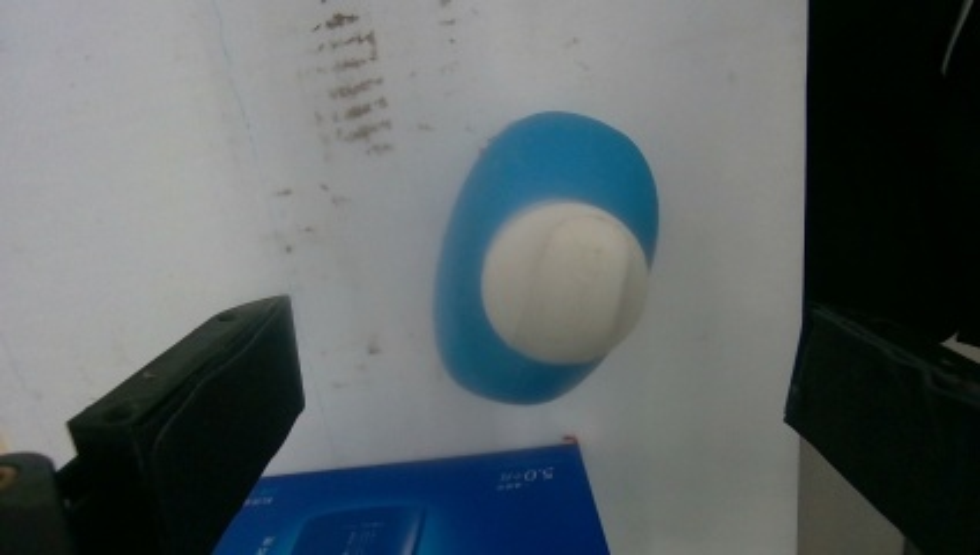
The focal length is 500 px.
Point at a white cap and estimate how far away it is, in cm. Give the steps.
Position in the image: (562, 262)
Edge pixels: (481, 282), (646, 282)
Size in the image = 646 - 481 = 165 px
Real size: about 3.1 cm
Depth = focal length * real size / size in the image = 500 * 3.1 / 165 = 9.4 cm
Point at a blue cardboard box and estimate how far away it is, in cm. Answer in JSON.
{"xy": [502, 502], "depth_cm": 27.0}
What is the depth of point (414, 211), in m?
0.28
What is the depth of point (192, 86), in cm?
26.3
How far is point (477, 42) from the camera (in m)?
0.26
